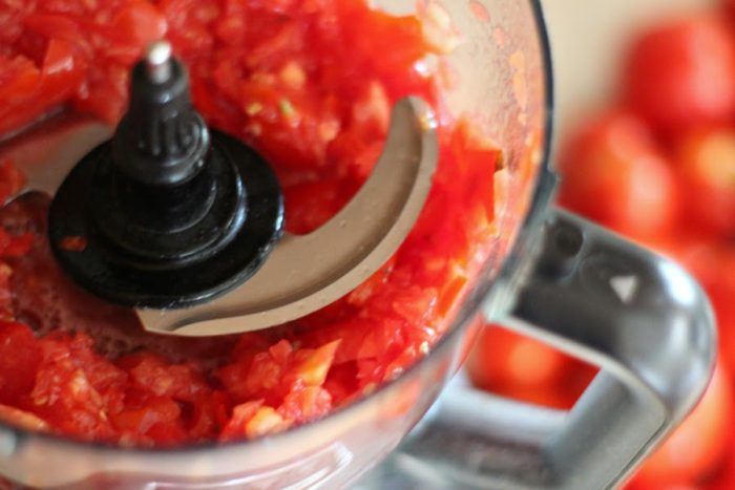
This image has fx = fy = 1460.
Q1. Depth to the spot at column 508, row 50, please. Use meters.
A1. 0.483 m

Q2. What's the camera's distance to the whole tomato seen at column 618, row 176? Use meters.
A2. 0.700 m

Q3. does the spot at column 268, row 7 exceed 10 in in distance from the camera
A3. yes

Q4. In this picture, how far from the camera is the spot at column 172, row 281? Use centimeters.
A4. 46.9 cm

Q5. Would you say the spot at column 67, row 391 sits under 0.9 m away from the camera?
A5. yes

